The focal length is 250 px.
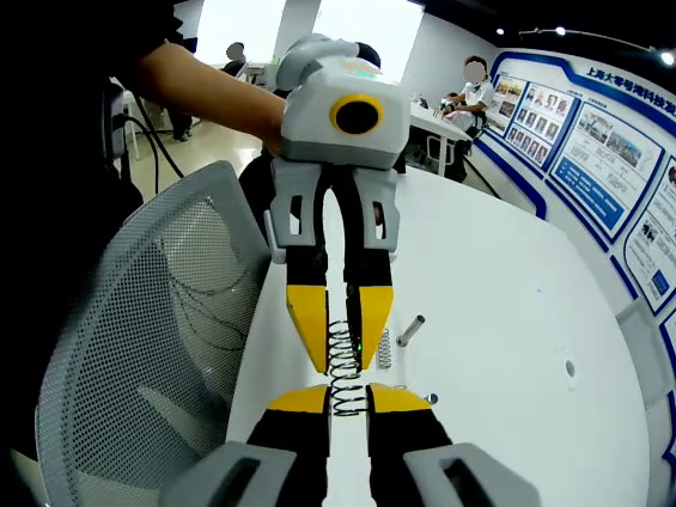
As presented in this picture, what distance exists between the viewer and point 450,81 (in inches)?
133.50

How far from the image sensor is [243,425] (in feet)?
0.66

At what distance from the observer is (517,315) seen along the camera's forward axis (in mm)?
391

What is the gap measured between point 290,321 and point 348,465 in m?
0.19

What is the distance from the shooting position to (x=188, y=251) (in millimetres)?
251

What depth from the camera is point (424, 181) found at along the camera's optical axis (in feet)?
2.40

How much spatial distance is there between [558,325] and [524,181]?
294.0 centimetres

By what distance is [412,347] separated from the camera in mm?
310

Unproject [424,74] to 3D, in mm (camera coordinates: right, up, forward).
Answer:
(1442, 3157, 3413)

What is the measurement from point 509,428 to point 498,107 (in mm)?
4465

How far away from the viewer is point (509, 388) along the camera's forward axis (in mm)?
275

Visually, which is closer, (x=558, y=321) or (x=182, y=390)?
(x=182, y=390)

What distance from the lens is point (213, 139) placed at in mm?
2668

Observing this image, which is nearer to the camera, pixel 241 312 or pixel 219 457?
pixel 219 457

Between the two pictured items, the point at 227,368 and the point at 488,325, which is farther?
the point at 488,325

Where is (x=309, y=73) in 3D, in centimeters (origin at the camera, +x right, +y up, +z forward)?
(-1.7, 10.1, 11.5)

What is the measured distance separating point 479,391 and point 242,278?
1.223 ft
